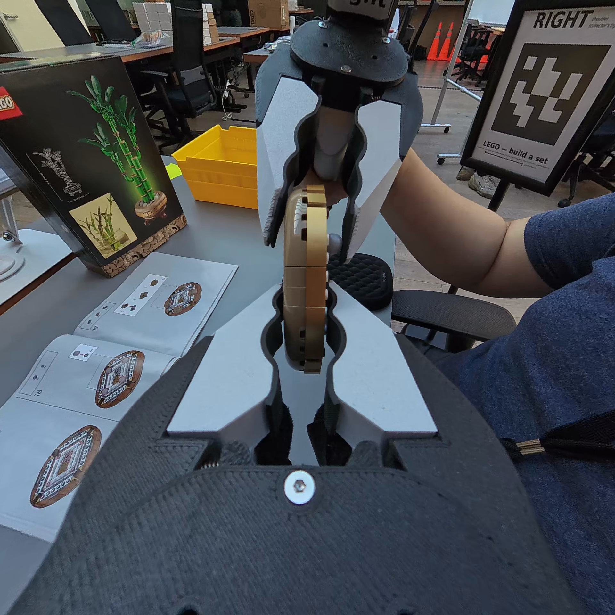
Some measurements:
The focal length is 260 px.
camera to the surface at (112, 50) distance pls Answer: Estimated at 195 cm.
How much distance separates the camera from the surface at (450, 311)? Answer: Depth: 49 cm.
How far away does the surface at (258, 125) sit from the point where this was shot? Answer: That's 14 cm.
